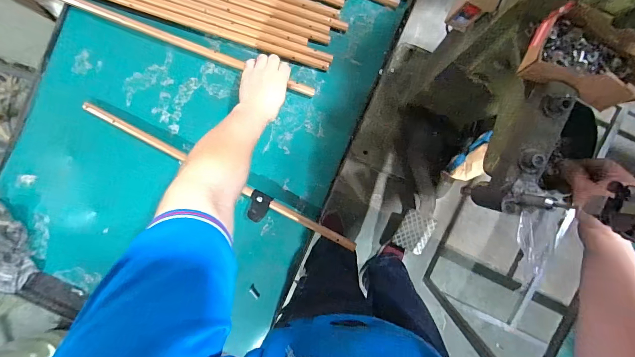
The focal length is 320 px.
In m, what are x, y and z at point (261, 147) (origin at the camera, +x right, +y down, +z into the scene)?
(-0.110, -0.061, 0.638)

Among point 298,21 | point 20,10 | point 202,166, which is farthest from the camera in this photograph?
point 20,10

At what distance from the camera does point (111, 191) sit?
660 mm

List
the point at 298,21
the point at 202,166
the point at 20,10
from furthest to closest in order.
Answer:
the point at 20,10 > the point at 298,21 > the point at 202,166

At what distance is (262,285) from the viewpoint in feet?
2.130

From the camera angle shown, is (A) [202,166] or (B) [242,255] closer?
(A) [202,166]

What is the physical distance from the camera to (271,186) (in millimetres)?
639

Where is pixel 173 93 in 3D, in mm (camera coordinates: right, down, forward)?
(-291, -174, 657)

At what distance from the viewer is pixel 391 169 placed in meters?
1.320

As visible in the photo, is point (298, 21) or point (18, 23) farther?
point (18, 23)

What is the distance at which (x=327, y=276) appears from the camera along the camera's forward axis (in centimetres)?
109.0

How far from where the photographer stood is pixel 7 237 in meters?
0.660

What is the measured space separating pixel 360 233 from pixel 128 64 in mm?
1086

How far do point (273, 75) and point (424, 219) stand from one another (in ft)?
3.057

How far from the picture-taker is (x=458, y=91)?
1.140 m

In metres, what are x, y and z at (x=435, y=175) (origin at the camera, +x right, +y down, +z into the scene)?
(0.472, -0.012, 1.251)

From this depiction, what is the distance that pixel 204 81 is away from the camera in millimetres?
653

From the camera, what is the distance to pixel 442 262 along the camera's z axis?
1.459 m

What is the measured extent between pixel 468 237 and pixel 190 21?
4.431 ft

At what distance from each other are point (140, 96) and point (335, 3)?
434mm

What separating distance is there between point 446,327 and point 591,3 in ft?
4.764

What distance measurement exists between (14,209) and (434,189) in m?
1.228

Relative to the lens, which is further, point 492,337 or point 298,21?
point 492,337
